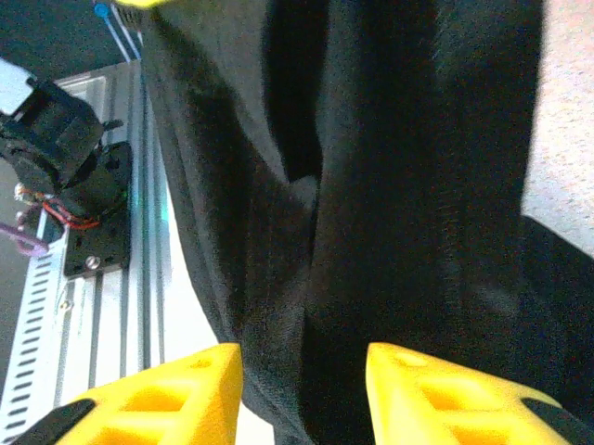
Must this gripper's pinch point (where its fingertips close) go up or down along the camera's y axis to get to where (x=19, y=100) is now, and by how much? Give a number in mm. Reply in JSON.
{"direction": "up", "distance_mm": 144}

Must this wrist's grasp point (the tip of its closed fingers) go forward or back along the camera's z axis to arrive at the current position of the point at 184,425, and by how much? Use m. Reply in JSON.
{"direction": "back", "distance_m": 0.036}

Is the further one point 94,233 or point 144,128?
point 144,128

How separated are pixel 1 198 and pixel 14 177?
0.123 feet

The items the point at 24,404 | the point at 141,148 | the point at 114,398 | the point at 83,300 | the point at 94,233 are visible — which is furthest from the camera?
the point at 141,148

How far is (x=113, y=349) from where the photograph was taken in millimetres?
343

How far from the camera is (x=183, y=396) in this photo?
0.236 feet

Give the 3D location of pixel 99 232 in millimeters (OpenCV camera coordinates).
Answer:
(-227, 7, 413)

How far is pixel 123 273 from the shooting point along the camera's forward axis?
1.279ft

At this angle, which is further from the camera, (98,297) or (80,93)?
(80,93)

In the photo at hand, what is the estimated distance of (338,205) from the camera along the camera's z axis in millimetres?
90

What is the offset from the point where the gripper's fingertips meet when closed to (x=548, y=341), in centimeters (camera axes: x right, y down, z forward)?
(18.0, 4.9, 16.7)

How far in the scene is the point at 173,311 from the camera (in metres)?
0.358

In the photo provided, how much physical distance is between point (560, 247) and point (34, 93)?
0.485 m

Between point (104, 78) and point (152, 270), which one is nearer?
point (152, 270)

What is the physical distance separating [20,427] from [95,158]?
26.0 cm

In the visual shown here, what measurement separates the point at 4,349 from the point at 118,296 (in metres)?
0.120

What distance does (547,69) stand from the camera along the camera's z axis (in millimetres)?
484

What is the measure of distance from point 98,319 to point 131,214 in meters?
0.129

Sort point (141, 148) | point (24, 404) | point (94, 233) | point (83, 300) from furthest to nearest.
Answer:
point (141, 148) → point (94, 233) → point (83, 300) → point (24, 404)

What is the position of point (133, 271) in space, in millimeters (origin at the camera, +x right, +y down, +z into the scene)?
(-178, 49, 390)

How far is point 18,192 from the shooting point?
372 mm

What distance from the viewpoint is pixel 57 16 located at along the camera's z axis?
21.37 inches

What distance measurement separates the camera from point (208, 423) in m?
0.064

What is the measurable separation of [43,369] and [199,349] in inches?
6.02

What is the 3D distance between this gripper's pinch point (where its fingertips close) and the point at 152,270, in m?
0.334

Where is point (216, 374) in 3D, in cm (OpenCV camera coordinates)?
(-1.6, 3.0, 7.3)
